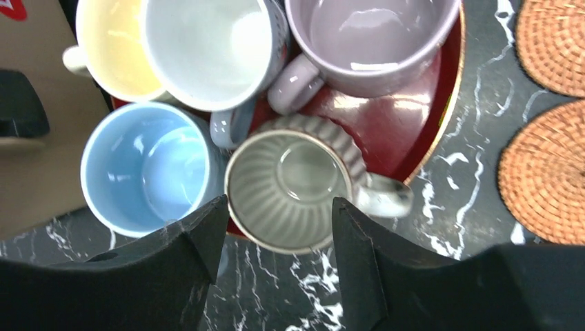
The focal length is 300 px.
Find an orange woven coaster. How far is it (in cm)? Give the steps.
Location: (541, 174)
Opposite edges: (541, 115), (541, 236)
Span in pixels = 236 - 115 = 121 px
Physical span ~ 9.2 cm
Distance = focal length * physical span / span in pixels = 300 * 9.2 / 121 = 22.8 cm
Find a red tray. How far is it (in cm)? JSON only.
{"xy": [394, 123], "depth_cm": 24.1}
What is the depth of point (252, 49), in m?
0.167
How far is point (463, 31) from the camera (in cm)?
19.7
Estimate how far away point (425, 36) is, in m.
0.217
